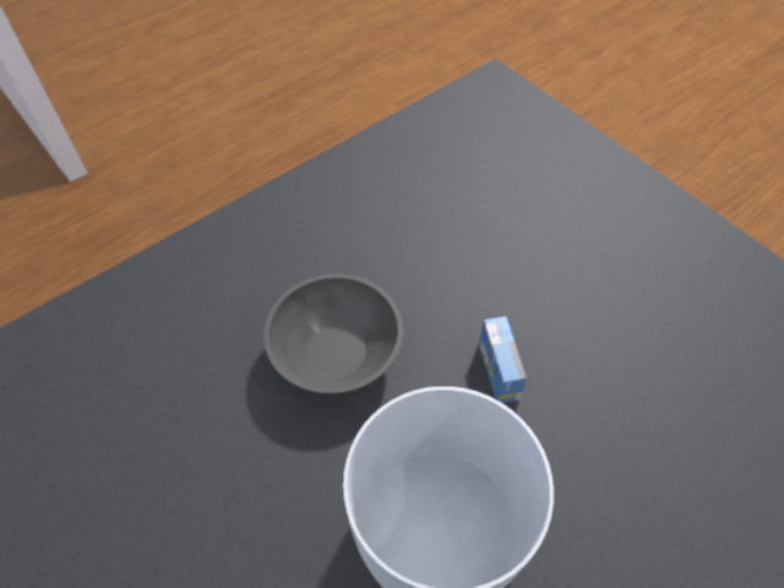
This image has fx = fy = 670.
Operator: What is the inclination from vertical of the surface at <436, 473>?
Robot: Approx. 90 deg
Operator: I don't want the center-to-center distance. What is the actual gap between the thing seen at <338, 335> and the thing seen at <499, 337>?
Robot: Approx. 2.5 in
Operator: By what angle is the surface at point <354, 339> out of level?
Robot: Approx. 1 deg
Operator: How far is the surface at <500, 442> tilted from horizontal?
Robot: Approx. 87 deg
